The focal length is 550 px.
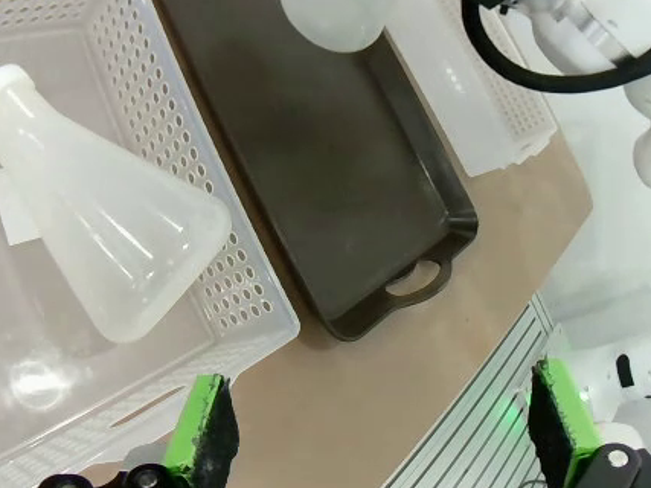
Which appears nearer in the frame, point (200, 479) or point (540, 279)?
point (200, 479)

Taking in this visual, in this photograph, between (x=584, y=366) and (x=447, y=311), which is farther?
(x=584, y=366)

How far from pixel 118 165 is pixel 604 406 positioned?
2.871 feet

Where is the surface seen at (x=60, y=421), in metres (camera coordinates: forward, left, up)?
(0.292, 0.159, -0.106)

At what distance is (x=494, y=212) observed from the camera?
70.7 cm

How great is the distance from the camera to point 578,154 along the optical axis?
1.55 meters

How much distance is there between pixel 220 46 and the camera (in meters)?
0.47

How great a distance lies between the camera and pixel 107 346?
327mm

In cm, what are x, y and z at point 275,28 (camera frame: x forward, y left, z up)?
(52.4, 5.2, 21.5)

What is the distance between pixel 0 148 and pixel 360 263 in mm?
321

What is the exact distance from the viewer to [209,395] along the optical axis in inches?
4.73

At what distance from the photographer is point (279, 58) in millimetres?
515

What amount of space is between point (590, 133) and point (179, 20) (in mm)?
1420

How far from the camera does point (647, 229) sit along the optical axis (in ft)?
4.90

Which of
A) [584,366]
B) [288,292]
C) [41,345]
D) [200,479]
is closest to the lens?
[200,479]

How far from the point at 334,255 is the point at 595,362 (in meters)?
0.63

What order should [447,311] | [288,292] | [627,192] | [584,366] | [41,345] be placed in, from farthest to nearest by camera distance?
[627,192] → [584,366] → [447,311] → [288,292] → [41,345]

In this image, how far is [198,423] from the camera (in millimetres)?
110

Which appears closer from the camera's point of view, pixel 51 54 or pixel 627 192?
pixel 51 54

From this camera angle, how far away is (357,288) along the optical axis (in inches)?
19.19

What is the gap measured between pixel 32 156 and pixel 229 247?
0.442 ft

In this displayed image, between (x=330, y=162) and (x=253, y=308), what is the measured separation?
20.6cm

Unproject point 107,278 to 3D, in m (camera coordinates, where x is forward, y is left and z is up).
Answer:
(0.275, 0.114, -0.019)
